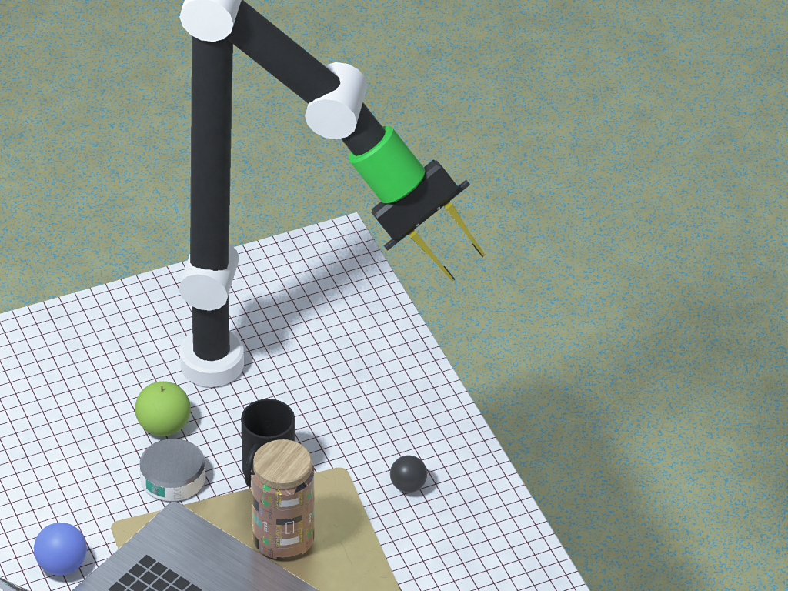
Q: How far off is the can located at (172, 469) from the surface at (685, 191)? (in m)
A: 1.84 m
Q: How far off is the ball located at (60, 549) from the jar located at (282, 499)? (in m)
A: 0.29 m
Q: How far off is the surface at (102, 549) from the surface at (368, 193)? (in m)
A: 1.74 m
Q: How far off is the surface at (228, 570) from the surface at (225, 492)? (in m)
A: 0.14 m
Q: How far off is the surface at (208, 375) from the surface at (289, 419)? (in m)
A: 0.17 m
